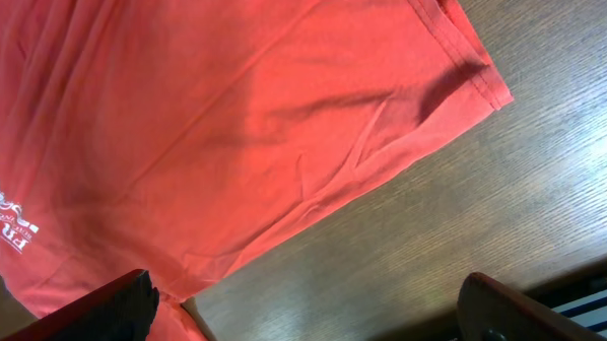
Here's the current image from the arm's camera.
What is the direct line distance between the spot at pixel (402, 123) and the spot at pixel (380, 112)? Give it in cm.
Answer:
2.0
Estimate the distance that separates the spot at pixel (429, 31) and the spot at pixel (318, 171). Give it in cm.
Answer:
14.4
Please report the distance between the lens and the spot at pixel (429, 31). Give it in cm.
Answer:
24.3
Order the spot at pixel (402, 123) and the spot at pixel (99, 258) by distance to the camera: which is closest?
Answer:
spot at pixel (402, 123)
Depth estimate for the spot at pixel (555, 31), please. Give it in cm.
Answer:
22.4
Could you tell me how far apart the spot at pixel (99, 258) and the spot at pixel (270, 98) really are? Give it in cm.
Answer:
31.3
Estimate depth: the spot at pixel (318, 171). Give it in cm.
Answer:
30.0
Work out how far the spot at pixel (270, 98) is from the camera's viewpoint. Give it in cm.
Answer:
29.1
